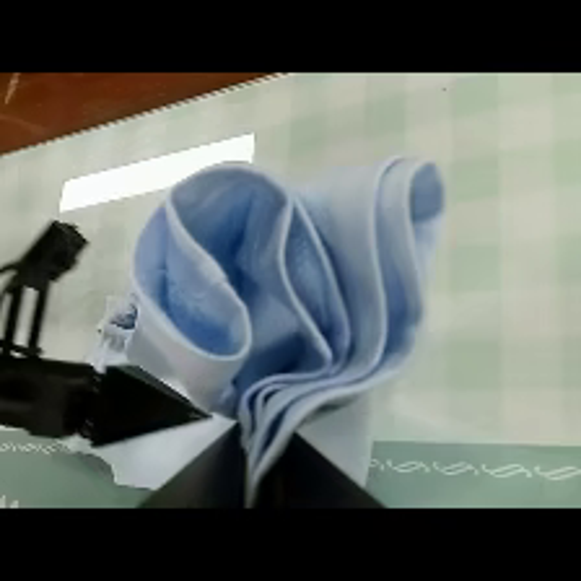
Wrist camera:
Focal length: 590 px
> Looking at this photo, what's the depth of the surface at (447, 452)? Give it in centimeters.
~43.5 centimeters
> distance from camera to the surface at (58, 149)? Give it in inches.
~29.4 inches
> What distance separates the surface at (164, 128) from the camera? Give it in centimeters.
~66.6 centimeters
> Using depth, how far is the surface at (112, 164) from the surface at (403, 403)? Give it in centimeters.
~43.8 centimeters
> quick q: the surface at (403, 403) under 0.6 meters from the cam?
Yes
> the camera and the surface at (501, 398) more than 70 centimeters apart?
No
